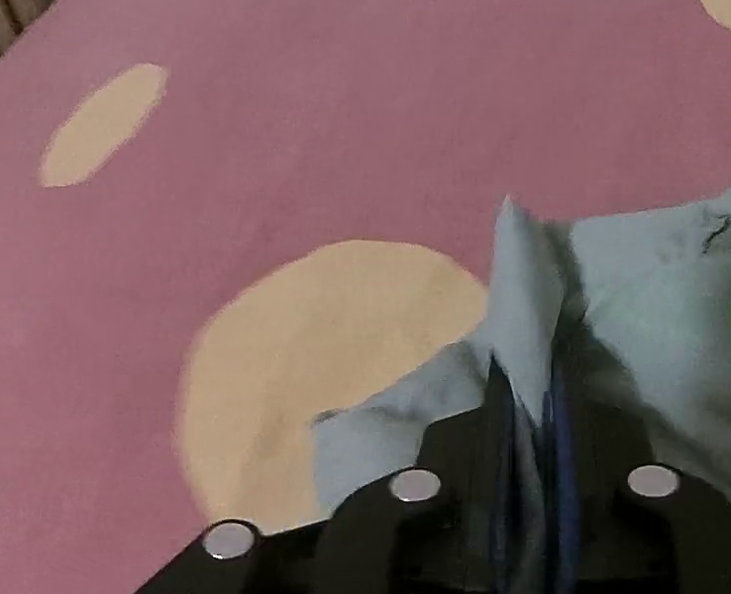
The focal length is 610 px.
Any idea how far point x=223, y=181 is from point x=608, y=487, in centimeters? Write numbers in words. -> twenty centimetres
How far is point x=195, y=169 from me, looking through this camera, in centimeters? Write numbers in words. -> twenty-five centimetres
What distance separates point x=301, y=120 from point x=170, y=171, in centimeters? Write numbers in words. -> seven centimetres
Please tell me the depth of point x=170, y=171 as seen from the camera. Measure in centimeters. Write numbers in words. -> twenty-six centimetres
